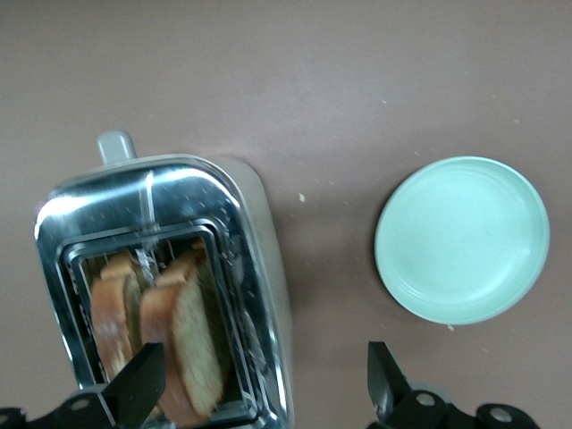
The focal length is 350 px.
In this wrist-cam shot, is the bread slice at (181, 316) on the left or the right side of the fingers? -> Left
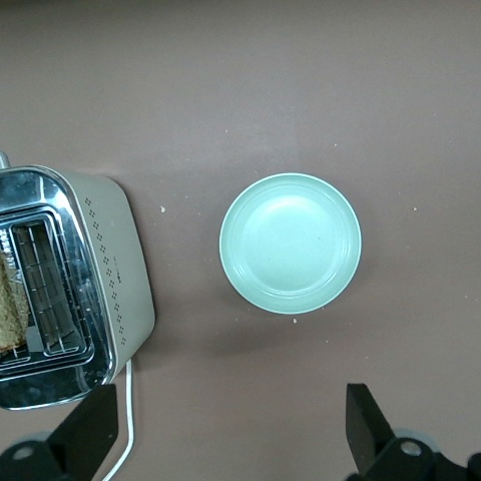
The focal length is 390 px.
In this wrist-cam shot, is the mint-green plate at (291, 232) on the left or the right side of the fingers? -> Right
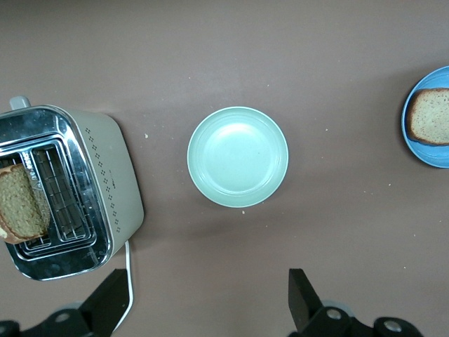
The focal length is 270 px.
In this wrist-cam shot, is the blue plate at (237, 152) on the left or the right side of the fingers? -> Right
